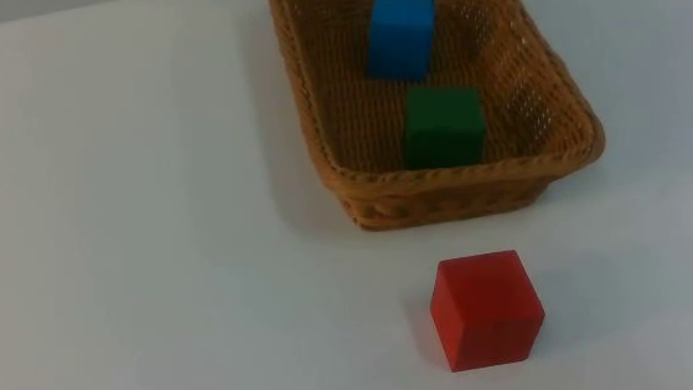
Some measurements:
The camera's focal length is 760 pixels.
(1) How long would a straight line from the green cube seen at (x=445, y=127) to the wicker basket seen at (x=344, y=186) be?
Solution: 9.0 centimeters
(2) Tell me how wide the red cube seen at (x=486, y=309) is.
Solution: 6.8 centimeters
(3) From the camera's point of view, which is nearer: the blue cube seen at (x=399, y=34) or the red cube seen at (x=486, y=309)?
Solution: the red cube
